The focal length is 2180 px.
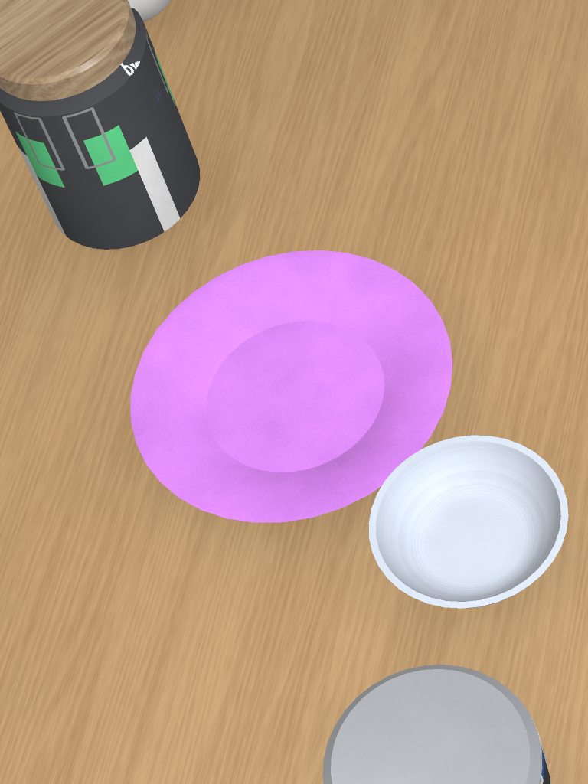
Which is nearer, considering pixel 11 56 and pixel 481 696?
pixel 481 696

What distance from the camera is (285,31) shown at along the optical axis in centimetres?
111.9

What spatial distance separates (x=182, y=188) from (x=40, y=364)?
0.356 ft

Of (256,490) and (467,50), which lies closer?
(256,490)

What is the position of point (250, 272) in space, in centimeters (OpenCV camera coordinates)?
(-2.0, -5.5, 101.4)

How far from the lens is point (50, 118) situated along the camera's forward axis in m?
0.98

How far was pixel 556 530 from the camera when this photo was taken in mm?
896

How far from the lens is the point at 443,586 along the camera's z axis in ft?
2.98

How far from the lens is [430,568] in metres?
0.92

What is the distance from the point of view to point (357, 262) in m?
1.00

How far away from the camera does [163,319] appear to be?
1029 millimetres

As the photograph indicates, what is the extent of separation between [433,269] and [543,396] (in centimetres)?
9.2

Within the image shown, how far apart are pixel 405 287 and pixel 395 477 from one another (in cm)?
10.5

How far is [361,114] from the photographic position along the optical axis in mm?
1075

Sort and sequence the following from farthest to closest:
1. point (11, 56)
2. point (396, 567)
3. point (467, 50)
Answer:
point (467, 50) → point (11, 56) → point (396, 567)

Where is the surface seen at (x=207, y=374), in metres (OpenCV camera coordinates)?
(-0.040, -0.008, 0.998)

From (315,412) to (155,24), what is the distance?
27.5 cm
